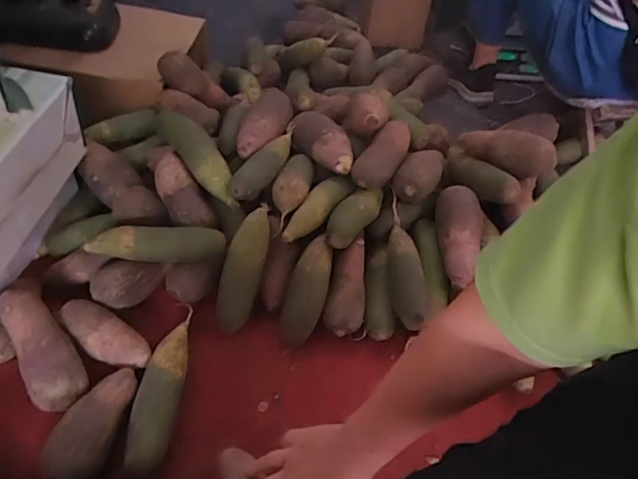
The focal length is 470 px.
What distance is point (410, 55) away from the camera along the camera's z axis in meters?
1.361

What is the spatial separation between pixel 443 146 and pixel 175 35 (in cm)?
73.6

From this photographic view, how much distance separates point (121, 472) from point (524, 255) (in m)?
0.534

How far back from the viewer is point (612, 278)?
24.5 centimetres

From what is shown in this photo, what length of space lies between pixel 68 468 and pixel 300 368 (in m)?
0.324

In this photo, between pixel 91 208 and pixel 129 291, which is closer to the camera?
pixel 129 291

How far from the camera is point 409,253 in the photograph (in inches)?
30.04

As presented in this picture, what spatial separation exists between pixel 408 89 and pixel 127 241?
909 mm

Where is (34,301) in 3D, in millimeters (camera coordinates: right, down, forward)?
(-398, 87, 654)

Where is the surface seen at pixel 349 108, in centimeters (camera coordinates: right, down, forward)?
(6.6, -28.2, 100.7)

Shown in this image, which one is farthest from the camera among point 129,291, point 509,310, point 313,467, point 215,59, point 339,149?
point 215,59

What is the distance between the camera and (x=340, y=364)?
2.391 ft

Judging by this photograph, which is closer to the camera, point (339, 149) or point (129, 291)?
point (129, 291)

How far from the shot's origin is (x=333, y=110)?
3.316 ft

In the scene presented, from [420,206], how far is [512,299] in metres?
0.565

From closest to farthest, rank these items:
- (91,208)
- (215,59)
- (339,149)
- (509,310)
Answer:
(509,310) < (339,149) < (91,208) < (215,59)

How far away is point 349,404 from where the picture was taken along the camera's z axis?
693 mm

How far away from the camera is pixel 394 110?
0.896 meters

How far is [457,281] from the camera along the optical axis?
0.741 m

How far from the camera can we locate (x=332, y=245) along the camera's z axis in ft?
2.495

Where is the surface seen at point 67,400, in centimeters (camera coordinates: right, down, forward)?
(-33.2, 21.3, 61.7)

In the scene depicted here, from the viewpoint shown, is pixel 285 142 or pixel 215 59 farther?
pixel 215 59

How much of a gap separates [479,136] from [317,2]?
113.7 centimetres
